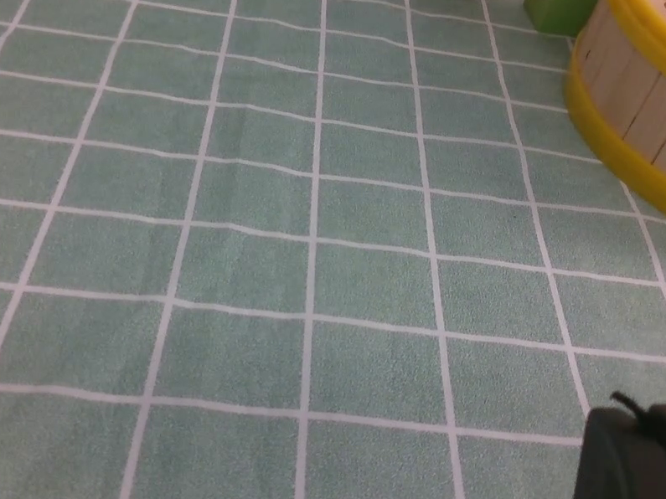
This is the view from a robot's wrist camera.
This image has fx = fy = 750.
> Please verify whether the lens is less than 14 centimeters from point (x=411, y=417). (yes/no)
No
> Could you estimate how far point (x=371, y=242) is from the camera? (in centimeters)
30.3 centimeters
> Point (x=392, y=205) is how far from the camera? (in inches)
12.7 inches
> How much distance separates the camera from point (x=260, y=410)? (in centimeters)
24.0 centimeters
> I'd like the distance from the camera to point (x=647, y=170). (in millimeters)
349 millimeters
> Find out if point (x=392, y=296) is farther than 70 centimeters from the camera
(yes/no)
No
